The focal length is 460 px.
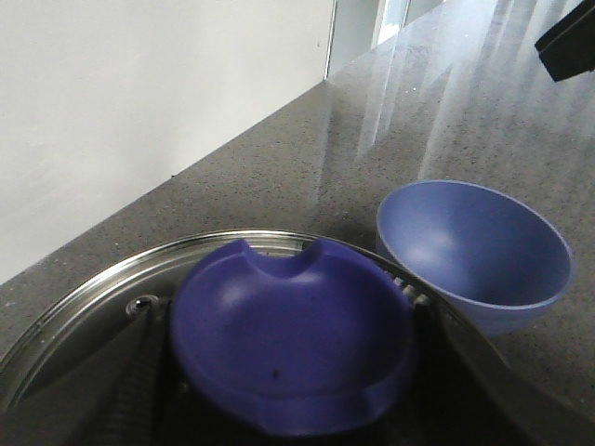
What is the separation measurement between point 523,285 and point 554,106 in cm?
49.9

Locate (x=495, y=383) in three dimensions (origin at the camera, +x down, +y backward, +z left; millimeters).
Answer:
(30, -78, -33)

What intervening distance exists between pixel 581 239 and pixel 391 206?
0.763ft

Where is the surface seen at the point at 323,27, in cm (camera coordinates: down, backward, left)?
(-26.7, -69.5, -3.9)

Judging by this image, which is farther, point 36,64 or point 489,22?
point 489,22

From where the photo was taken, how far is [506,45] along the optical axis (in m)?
0.99

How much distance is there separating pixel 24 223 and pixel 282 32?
0.38 meters

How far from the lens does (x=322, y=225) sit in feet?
1.51

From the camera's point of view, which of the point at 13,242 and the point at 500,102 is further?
the point at 500,102

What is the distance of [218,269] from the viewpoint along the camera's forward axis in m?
0.11

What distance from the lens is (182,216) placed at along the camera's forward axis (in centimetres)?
44.9

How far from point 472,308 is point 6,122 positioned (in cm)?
33.8

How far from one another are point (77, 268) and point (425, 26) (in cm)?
93.1

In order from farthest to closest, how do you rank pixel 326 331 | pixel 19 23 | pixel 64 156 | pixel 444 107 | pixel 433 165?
pixel 444 107
pixel 433 165
pixel 64 156
pixel 19 23
pixel 326 331

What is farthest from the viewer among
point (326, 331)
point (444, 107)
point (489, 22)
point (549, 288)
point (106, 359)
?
point (489, 22)

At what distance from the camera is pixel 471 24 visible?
1090 mm

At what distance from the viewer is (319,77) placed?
74.8 cm

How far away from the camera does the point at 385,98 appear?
28.53 inches

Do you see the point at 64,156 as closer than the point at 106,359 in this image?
No

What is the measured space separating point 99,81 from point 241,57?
0.20 meters

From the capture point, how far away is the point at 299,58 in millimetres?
663

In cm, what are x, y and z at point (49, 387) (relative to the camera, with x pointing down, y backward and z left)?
(3.0, -7.4, 4.0)

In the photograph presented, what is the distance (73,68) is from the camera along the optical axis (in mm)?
349
